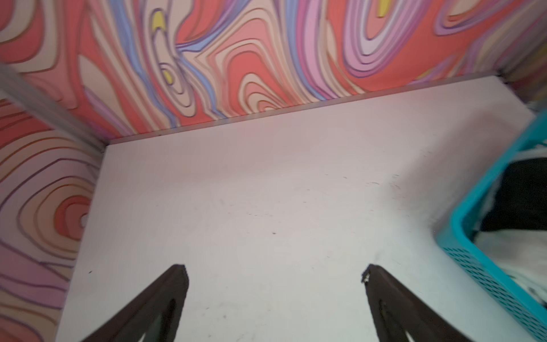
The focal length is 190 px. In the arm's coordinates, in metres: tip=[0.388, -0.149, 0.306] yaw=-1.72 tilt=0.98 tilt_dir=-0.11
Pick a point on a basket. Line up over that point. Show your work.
Basket: at (473, 257)
Spot straight below the gripper: (281, 281)
Gap right in the image ≈ 0.270 m
Gap up in the image ≈ 0.025 m
Image right, in the arm's axes = (cos(yaw), sin(yaw)) = (cos(-1.72), sin(-1.72)) = (-0.149, -0.989)
Image up, in the arm's axes = (-sin(yaw), cos(yaw)) = (0.989, -0.149)
Move = gap right × image right + gap up × image up = 0.270 × (-0.149, -0.989) + 0.025 × (0.989, -0.149) = (-0.016, -0.271) m
Goal = tip + move = (0.388, -0.149) + (-0.016, -0.271) = (0.372, -0.420) m
Length of the move = √((-0.016)² + (-0.271)²) = 0.271 m
Lined up already (within 0.02 m)? 0.271 ≥ 0.02, so no
